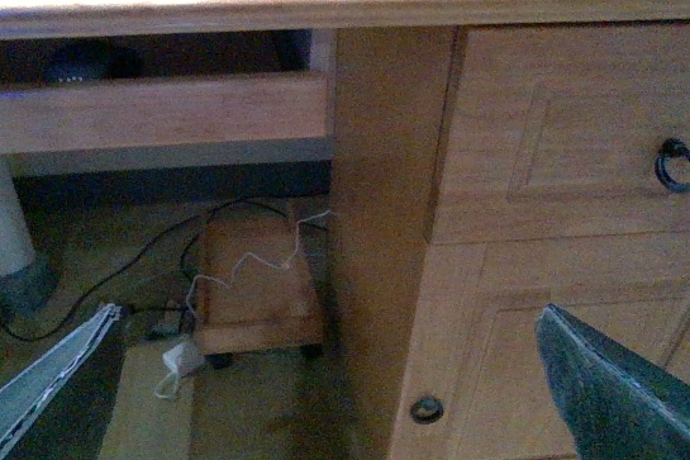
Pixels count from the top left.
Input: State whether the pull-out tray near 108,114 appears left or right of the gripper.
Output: It's left for the pull-out tray near 108,114.
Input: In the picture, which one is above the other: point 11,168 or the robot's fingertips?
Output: Point 11,168 appears above the robot's fingertips in the picture.
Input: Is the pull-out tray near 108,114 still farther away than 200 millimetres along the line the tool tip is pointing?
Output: Yes.
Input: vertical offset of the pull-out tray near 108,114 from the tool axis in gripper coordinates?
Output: It's 52 millimetres down.
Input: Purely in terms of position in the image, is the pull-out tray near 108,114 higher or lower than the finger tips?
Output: The pull-out tray near 108,114 is higher in the image.
